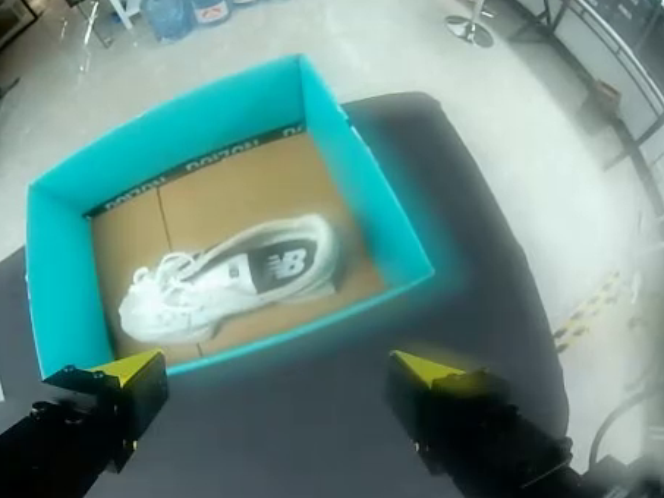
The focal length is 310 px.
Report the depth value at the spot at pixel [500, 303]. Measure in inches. 15.7 inches
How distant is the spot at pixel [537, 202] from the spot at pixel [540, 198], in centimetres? 3.9 centimetres
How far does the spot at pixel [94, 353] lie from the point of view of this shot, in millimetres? 304 millimetres
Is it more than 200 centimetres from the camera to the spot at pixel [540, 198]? No
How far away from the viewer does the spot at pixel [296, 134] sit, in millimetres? 445 millimetres
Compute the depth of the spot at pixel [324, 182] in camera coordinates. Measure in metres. 0.426 metres
